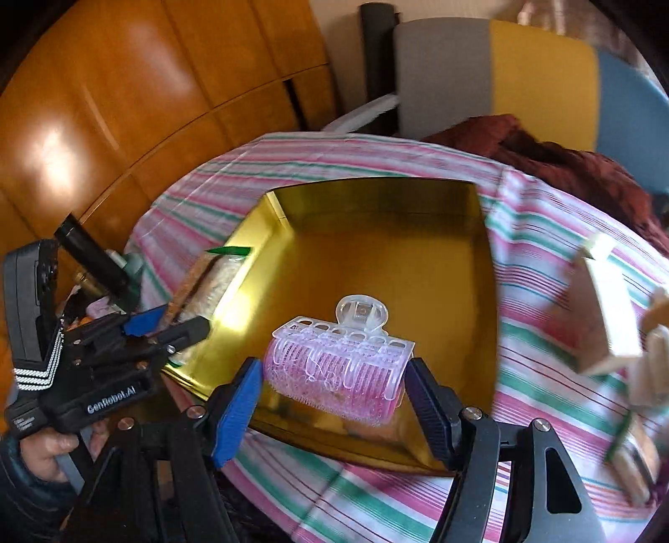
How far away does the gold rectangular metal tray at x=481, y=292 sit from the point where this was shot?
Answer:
210 millimetres.
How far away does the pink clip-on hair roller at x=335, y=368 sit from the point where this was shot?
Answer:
107 millimetres.
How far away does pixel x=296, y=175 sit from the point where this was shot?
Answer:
458 millimetres.
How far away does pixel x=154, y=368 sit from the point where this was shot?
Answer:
124 millimetres.
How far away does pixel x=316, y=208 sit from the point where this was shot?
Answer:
346 millimetres.
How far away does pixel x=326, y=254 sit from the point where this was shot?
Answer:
302 millimetres.
